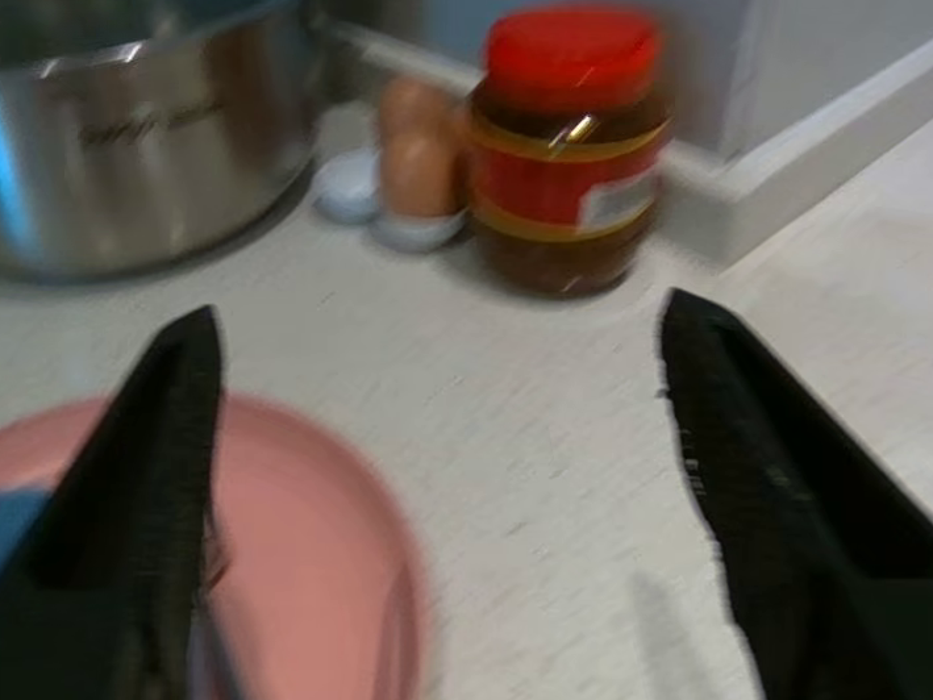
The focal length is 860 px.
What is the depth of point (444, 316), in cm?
38.8
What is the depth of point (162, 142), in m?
0.385
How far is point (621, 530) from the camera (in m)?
0.293
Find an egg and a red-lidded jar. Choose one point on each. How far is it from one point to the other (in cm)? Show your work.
Egg: pixel (417, 154), depth ≈ 40.7 cm
Red-lidded jar: pixel (570, 128), depth ≈ 34.0 cm
Offset across the image ≈ 5.8 cm
Depth offset = 40.7 − 34.0 = 6.7 cm
Total distance = √(offset across the image² + depth offset²) = √(5.8² + 6.7²) = 8.9 cm
